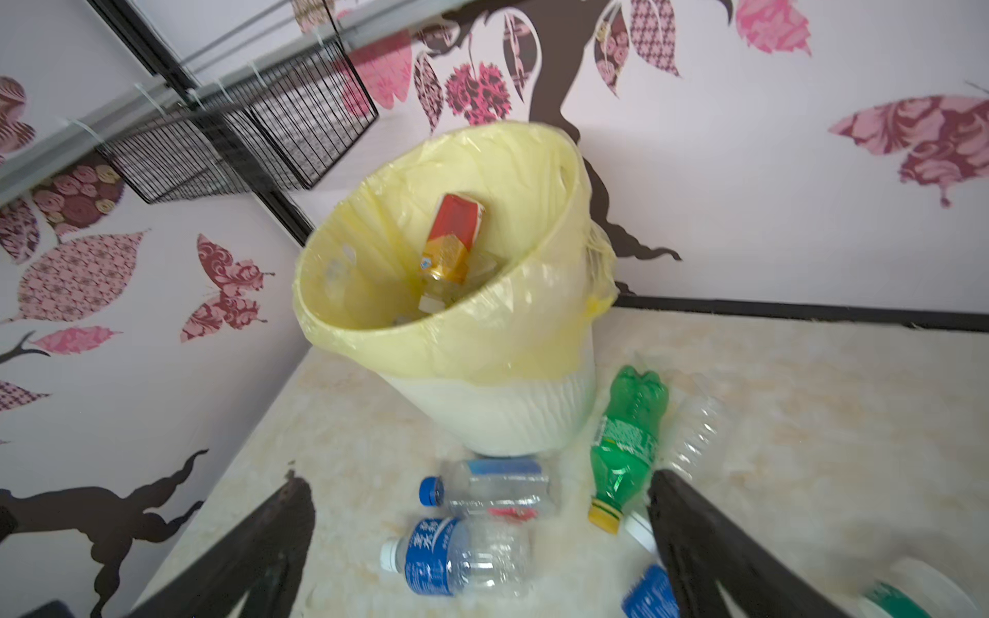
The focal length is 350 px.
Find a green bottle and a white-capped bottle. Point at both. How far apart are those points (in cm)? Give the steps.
Green bottle: at (623, 447), depth ≈ 35.3 cm
White-capped bottle: at (455, 556), depth ≈ 34.7 cm
Offset in the image plane ≈ 19.9 cm
Depth offset = 35.3 - 34.7 = 0.6 cm
Total distance = √(offset in the image plane² + depth offset²) = √(19.9² + 0.6²) = 19.9 cm
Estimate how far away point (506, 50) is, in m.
0.382
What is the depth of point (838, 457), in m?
0.336
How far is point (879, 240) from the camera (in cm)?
38.4
